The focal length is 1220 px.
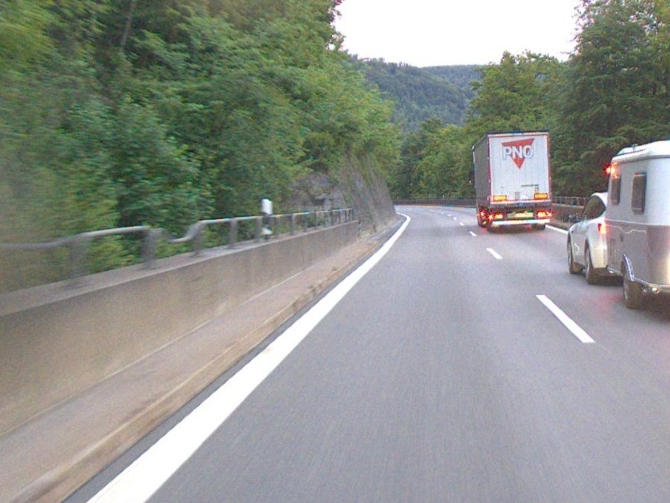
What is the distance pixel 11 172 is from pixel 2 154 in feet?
3.71

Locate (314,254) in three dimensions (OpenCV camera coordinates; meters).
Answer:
(-0.44, 0.06, 26.57)

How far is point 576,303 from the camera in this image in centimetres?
1756

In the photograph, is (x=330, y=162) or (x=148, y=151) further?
(x=330, y=162)

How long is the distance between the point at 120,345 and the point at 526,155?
39.5 metres

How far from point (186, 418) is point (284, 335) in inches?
204

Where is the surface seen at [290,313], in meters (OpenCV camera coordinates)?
(-0.57, 0.76, 15.97)

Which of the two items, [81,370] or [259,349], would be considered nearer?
[81,370]

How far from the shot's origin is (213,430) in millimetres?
8404

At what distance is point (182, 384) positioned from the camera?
946 cm

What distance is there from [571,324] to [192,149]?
72.5ft

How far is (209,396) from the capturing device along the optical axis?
32.2ft

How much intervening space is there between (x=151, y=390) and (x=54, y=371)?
0.90 metres

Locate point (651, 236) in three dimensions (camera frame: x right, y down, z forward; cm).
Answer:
(400, -17, 1513)

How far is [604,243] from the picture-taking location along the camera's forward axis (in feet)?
66.5

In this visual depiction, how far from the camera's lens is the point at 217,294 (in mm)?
14812

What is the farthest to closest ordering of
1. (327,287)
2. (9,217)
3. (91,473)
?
1. (9,217)
2. (327,287)
3. (91,473)

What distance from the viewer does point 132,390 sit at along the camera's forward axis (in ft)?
30.6

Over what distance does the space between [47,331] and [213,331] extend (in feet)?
15.9

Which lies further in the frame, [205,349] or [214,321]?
[214,321]

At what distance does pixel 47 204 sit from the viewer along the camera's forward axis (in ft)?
90.0

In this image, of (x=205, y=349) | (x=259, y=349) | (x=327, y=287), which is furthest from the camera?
(x=327, y=287)

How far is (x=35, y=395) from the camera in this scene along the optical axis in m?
8.16
